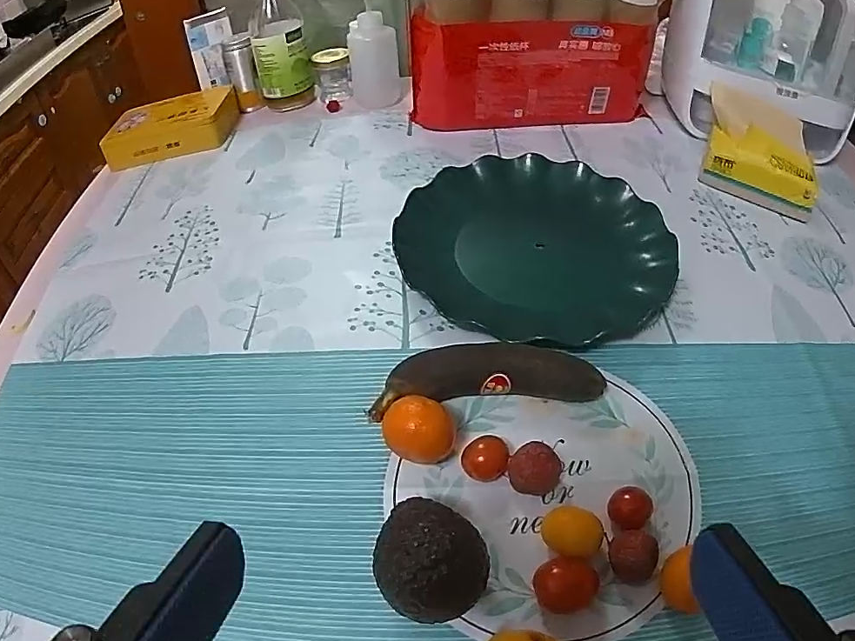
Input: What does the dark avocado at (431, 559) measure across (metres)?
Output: Roughly 0.062m
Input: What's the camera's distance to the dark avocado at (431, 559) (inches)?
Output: Roughly 9.7in
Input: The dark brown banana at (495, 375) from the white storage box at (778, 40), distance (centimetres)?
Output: Roughly 58.9cm
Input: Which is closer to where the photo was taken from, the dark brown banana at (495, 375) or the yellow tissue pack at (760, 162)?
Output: The dark brown banana
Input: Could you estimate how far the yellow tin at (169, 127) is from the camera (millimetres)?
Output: Roughly 551mm
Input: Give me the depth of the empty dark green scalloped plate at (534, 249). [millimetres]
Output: Roughly 448mm
